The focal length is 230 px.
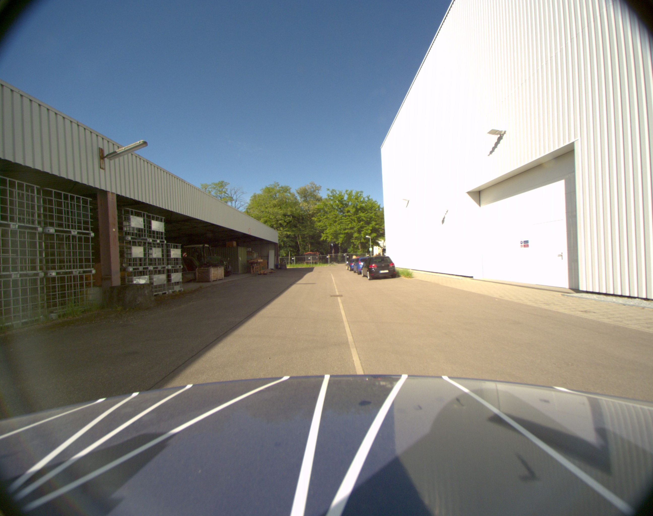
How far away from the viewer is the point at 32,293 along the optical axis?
5642 mm

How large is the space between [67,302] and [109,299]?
4.30 ft

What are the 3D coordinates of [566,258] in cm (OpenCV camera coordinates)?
(773, -7, 743)

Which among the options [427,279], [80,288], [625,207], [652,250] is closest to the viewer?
[652,250]

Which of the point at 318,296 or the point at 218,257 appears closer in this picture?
the point at 318,296

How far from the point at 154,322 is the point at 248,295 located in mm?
4350

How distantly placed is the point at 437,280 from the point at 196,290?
43.0ft

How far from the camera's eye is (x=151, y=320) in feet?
21.6

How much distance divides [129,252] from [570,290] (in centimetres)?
1510

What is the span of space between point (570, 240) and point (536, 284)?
1.97 metres

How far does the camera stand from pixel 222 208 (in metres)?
16.0

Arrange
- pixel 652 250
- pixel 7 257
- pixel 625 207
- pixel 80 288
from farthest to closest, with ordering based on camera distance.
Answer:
pixel 80 288 → pixel 7 257 → pixel 625 207 → pixel 652 250

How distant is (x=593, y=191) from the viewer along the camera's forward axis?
605 cm

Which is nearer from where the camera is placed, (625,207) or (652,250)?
(652,250)

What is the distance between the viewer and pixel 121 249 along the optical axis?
26.7ft

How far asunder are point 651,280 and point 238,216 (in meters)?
20.4

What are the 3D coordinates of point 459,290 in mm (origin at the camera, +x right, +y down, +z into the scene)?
(5360, 1227, 9359)

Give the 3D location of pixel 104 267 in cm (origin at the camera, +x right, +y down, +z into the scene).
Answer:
(-746, 24, 767)

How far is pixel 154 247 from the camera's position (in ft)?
31.9

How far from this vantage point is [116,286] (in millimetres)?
7763

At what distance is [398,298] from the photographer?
868 centimetres

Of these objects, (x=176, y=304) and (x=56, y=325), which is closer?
(x=56, y=325)

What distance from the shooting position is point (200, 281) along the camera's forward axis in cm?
1555
